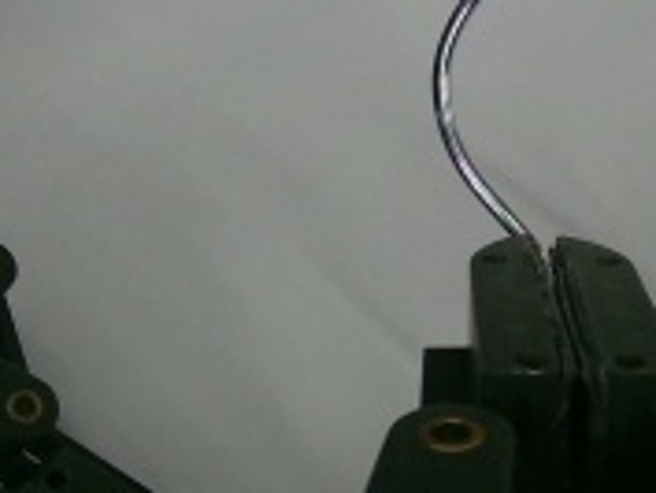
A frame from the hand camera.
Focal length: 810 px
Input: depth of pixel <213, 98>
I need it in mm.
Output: 207 millimetres
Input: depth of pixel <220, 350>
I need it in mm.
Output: 174 millimetres
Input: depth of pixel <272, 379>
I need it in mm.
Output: 168 millimetres
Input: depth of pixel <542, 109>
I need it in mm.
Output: 185 millimetres
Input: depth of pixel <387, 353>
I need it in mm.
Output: 165 millimetres
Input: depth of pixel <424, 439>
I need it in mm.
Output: 68 millimetres
